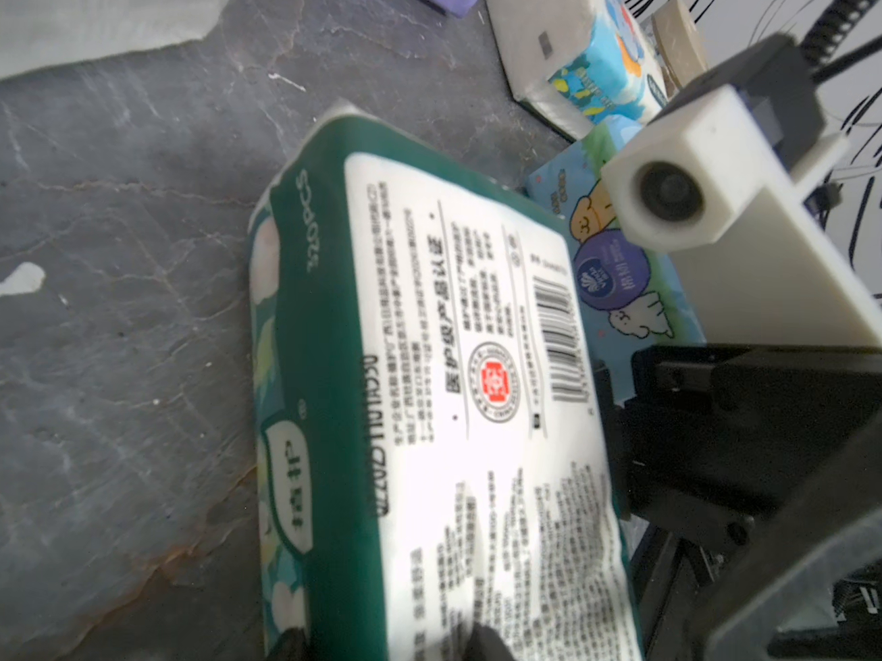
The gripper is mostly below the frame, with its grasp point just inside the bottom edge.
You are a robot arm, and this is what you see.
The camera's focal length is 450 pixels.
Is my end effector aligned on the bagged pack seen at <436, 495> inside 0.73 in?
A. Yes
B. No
B
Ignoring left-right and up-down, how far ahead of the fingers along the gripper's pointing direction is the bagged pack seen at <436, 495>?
0.3 in.
